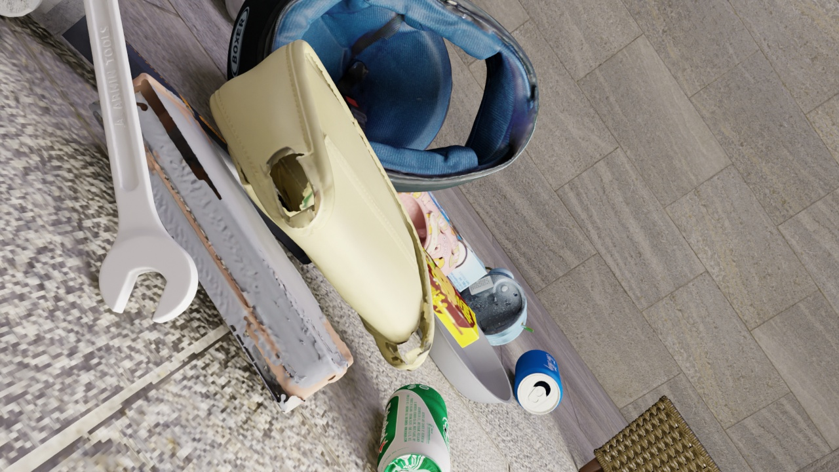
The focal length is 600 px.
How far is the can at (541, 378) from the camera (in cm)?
105.1
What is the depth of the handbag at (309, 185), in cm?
47.1
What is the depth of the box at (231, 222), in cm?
37.0
